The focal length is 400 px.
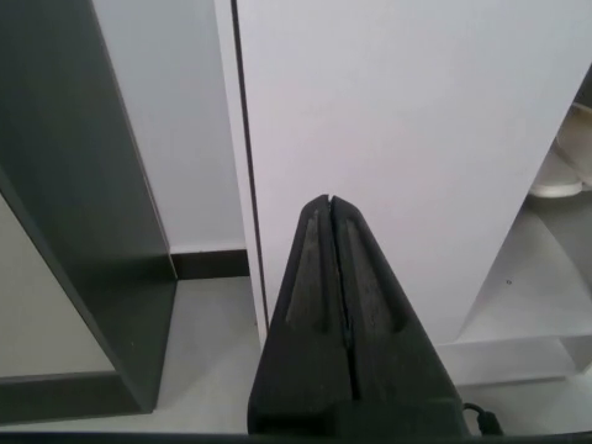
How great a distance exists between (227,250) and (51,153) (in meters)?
0.375

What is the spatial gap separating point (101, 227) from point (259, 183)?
9.09 inches

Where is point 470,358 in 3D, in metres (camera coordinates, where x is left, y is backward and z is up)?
(-0.252, -0.574, -0.196)

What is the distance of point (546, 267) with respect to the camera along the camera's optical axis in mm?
576

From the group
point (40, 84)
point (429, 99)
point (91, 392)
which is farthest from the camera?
point (91, 392)

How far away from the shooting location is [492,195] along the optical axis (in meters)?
0.333

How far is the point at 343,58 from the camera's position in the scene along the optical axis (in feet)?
0.811

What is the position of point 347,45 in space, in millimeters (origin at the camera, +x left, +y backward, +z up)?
(-31, -242, 106)

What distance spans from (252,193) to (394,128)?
115 millimetres

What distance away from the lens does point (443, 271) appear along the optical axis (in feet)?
1.301

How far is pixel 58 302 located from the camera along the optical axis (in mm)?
382

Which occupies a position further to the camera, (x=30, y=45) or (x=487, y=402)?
(x=487, y=402)

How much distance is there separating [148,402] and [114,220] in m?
0.258

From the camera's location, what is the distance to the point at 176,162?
0.580 meters

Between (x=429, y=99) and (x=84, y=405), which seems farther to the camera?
(x=84, y=405)

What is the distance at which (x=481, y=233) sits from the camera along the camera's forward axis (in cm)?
36.3

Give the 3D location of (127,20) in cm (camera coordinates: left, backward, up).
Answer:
(18.9, -45.4, 22.6)

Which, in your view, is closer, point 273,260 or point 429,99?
point 429,99

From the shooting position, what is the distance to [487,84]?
26.6cm

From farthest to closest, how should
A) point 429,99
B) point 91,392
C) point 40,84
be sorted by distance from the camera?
point 91,392, point 40,84, point 429,99

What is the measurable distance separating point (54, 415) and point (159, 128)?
40.7 cm

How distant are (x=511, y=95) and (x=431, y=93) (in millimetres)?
57

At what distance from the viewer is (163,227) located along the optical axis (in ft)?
2.160
